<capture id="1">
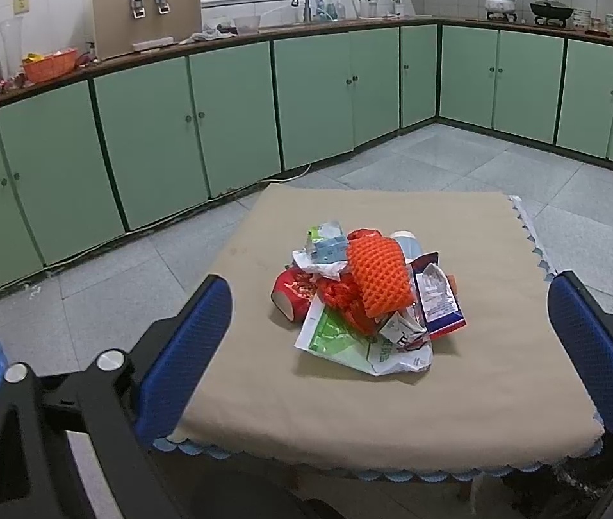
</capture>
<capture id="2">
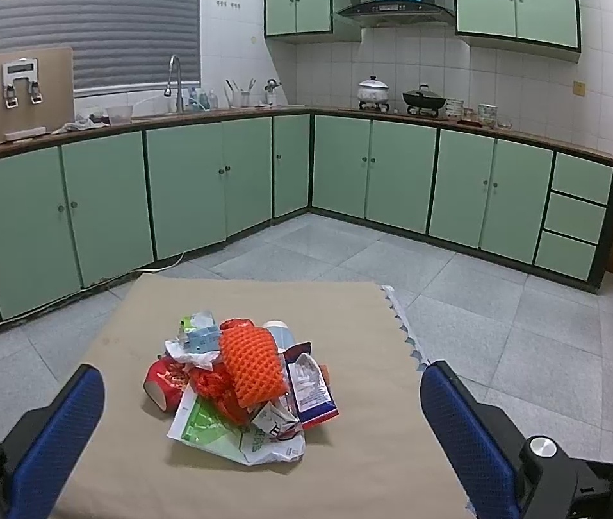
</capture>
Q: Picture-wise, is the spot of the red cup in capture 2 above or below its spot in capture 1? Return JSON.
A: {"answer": "below"}
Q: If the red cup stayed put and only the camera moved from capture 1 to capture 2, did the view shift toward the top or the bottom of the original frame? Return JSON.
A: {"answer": "the top"}
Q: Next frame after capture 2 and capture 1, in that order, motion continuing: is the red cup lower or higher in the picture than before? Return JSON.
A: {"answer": "higher"}
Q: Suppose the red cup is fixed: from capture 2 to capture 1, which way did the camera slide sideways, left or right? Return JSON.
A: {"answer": "left"}
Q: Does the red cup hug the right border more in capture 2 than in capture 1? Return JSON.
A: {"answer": "no"}
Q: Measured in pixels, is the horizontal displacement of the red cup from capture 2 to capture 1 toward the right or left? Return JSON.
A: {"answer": "right"}
